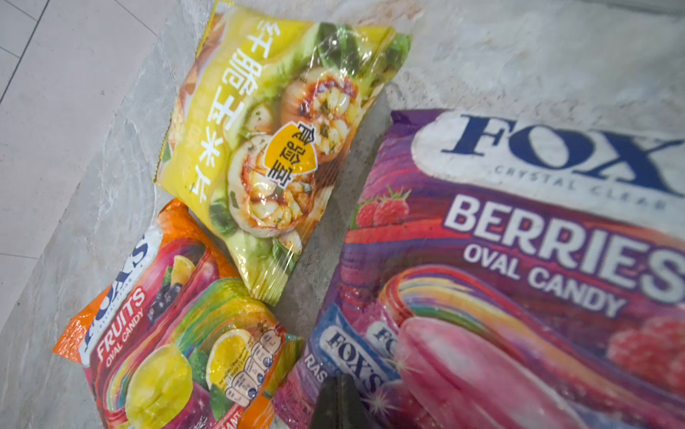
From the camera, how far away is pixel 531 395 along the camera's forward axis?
65 mm

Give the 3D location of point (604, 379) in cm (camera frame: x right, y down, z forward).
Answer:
(6.2, 3.6, 6.0)

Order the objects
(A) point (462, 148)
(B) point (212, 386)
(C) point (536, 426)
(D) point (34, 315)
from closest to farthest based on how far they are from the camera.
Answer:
(C) point (536, 426) < (A) point (462, 148) < (B) point (212, 386) < (D) point (34, 315)

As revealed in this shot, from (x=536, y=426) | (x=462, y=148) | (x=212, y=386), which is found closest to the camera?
(x=536, y=426)

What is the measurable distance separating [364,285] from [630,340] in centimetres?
6.6

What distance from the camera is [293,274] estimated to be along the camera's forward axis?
0.15 m

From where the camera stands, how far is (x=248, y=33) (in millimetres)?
136

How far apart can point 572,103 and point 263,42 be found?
0.13m

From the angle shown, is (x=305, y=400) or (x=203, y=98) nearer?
(x=305, y=400)

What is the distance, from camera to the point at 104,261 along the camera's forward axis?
0.24 metres

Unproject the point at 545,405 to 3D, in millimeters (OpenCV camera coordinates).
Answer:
(52, 45, 64)

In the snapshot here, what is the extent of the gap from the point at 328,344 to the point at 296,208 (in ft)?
0.20

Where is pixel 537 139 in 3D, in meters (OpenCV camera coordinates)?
(0.060, -0.021, 0.085)

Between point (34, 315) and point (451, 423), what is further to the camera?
point (34, 315)

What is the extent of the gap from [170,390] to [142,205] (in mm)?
170

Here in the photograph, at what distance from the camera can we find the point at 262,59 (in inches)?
5.16

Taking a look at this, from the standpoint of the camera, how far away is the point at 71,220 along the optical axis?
29.5 cm

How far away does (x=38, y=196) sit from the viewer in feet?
1.02

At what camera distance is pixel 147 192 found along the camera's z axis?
23.5 centimetres

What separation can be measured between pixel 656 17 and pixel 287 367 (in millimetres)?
191

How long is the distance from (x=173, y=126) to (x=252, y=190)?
0.242 feet

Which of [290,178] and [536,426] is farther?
[290,178]

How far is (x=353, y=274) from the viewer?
0.306 ft
